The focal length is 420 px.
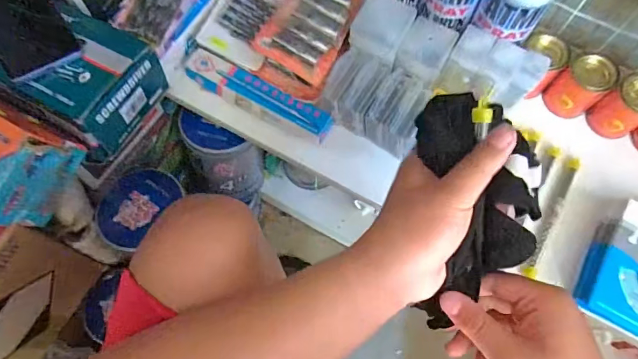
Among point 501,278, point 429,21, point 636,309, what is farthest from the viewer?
point 429,21

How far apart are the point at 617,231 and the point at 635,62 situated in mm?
222

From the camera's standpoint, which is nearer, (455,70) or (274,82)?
(455,70)

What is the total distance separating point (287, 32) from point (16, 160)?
31.0 cm

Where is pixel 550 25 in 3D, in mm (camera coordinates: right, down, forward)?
(296, -198, 545)

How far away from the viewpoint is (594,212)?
49.4 cm

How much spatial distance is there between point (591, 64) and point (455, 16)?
0.17m

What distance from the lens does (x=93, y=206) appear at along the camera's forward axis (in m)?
0.53

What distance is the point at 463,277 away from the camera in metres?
0.32

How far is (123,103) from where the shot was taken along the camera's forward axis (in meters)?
0.46

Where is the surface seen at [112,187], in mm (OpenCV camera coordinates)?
(-271, 11, 549)

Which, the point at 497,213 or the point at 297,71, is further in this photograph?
the point at 297,71

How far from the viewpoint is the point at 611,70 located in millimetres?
488

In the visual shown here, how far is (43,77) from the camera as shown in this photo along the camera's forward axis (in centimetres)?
43.6

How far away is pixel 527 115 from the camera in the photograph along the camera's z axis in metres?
0.63

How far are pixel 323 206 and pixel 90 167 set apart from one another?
49.9 cm

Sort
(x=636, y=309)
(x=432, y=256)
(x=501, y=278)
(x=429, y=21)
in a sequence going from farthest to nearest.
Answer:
(x=429, y=21)
(x=636, y=309)
(x=501, y=278)
(x=432, y=256)

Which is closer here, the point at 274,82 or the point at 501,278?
the point at 501,278

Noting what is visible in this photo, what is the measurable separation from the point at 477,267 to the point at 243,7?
0.43 m

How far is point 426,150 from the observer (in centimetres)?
30.7

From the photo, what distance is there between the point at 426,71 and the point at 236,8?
25.7cm

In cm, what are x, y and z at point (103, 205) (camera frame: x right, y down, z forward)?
(-27.7, 3.4, 53.8)

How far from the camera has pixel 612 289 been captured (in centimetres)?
42.8
